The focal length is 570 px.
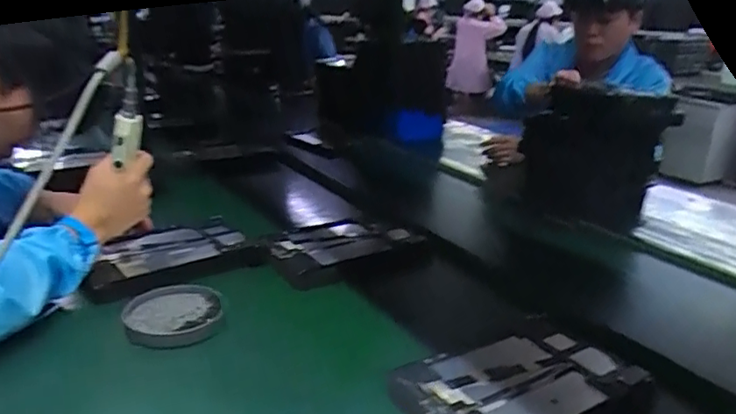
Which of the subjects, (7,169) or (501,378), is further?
(7,169)

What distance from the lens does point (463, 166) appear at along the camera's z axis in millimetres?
1540

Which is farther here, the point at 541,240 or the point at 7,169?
the point at 541,240

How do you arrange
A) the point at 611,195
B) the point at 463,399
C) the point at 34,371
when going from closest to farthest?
the point at 463,399 → the point at 34,371 → the point at 611,195

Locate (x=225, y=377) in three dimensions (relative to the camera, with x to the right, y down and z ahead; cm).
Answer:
(-16.9, 20.3, 67.6)

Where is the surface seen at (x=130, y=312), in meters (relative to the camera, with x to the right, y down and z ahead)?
(-0.289, 0.129, 0.694)

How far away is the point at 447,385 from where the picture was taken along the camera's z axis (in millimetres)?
568

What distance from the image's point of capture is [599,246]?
1099mm

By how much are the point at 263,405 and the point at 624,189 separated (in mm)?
925

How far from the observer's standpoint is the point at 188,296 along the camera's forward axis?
74.2 cm

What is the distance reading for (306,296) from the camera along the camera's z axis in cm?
78.5

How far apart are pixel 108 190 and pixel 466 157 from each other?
1042mm

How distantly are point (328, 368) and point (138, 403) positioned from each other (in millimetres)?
226

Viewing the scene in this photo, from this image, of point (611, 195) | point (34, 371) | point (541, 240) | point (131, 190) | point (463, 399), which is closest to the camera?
point (463, 399)

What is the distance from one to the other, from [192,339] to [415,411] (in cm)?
27.9

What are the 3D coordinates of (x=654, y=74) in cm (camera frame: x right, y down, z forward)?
(79.7, -36.7, 158.4)

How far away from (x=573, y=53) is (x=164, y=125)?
138.9 centimetres

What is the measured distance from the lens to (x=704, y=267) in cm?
103.5

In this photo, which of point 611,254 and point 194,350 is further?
point 611,254

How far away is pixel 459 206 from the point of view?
1.510 m

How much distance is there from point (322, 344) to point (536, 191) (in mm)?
805

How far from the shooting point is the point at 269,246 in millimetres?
876

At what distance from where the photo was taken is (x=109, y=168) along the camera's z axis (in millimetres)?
791
